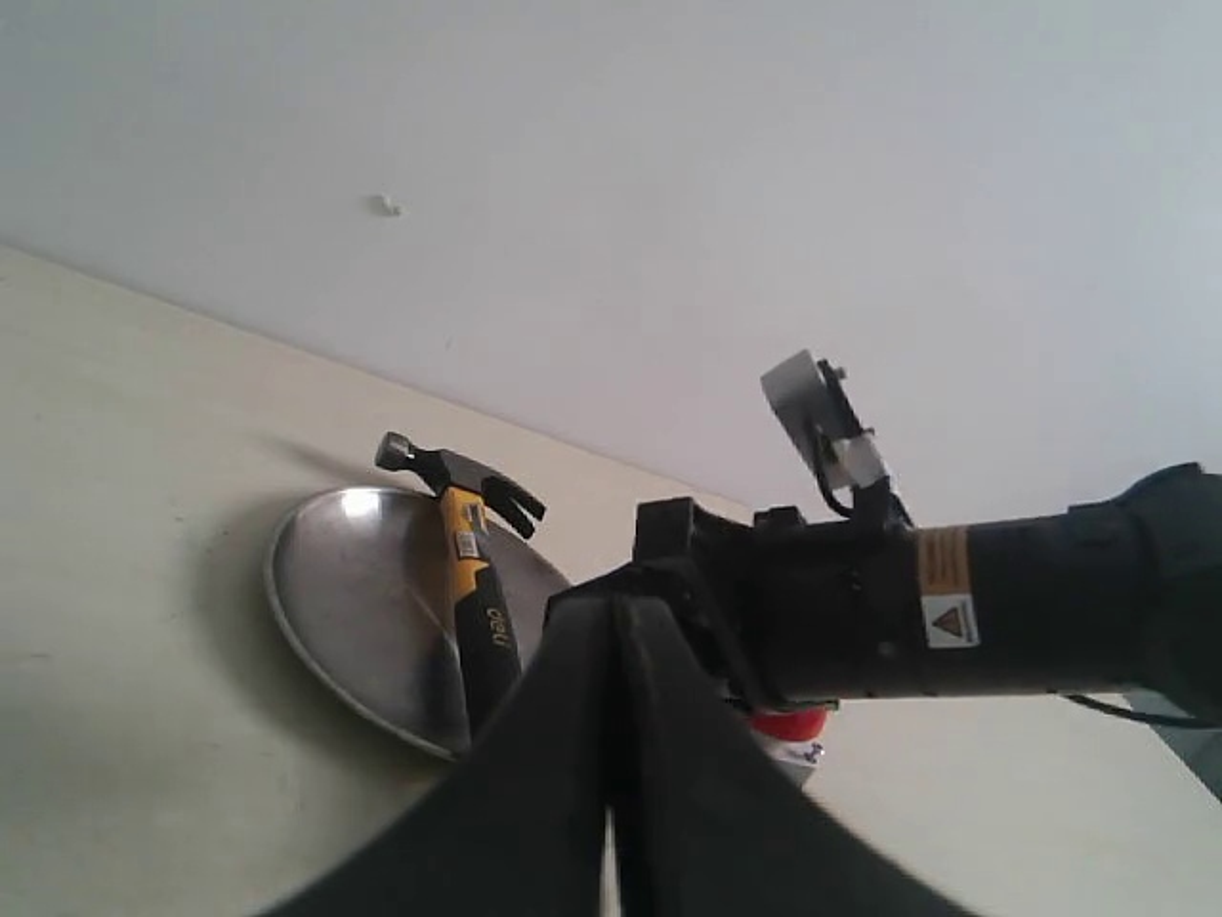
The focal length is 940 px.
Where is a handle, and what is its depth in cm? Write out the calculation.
Position in the image: (489, 663)
Edge pixels: (453, 612), (504, 604)
Span in the image = sqrt((504 - 453)^2 + (612 - 604)^2) = 52 px
True span: about 2.6 cm
Distance from the camera = focal length * true span / span in the image = 940 * 2.6 / 52 = 47.0 cm
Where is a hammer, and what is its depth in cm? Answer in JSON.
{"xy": [464, 486], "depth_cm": 56.7}
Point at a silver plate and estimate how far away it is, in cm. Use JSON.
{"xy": [354, 574], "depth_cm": 49.1}
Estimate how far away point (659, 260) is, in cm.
71.0
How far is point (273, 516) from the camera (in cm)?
50.8
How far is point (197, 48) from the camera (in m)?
0.560
